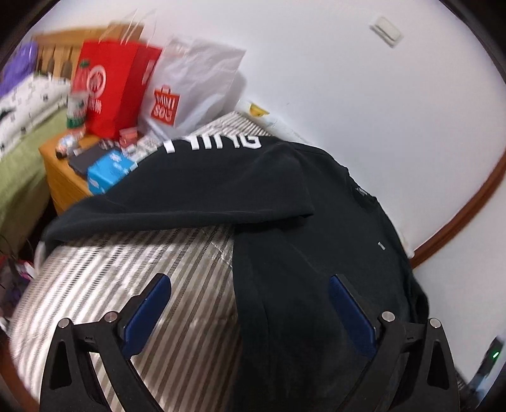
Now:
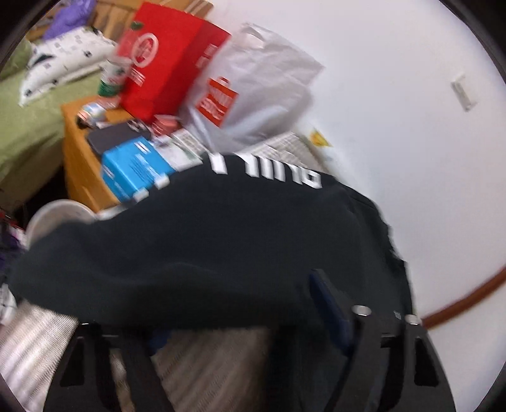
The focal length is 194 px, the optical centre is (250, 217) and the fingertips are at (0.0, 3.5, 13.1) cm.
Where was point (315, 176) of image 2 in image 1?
[254, 139]
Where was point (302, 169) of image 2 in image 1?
[241, 136]
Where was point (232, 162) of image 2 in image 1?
[179, 144]
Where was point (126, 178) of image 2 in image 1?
[109, 182]
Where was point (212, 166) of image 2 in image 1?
[165, 149]
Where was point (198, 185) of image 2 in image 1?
[155, 161]
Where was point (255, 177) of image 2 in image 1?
[198, 150]
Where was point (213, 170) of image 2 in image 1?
[166, 152]
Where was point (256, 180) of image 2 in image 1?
[200, 152]
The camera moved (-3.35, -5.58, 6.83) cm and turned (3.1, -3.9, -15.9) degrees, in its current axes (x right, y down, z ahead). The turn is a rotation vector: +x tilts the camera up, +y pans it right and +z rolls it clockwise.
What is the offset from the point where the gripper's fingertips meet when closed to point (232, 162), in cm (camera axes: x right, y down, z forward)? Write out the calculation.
Match in image 1: (179, 144)
Lens distortion: too large to triangulate
Estimated depth ≈ 18.1 cm
Right of the camera ≈ -1.7 cm
Down from the camera ≈ -5.3 cm
Offset = (right, down, depth) − fingertips = (-1.7, -5.3, 18.1) − (0.0, 3.5, 13.1) = (-1.7, -8.8, 5.0) cm
Would closing now pinch that exact spot? no
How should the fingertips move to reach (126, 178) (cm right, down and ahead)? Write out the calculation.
Match in image 1: (109, 182)
Lens distortion: too large to triangulate
Estimated depth ≈ 21.6 cm
Right of the camera ≈ -16.4 cm
Down from the camera ≈ -5.2 cm
Offset = (right, down, depth) − fingertips = (-16.4, -5.2, 21.6) − (0.0, 3.5, 13.1) = (-16.4, -8.7, 8.5) cm
Would closing now pinch that exact spot? no
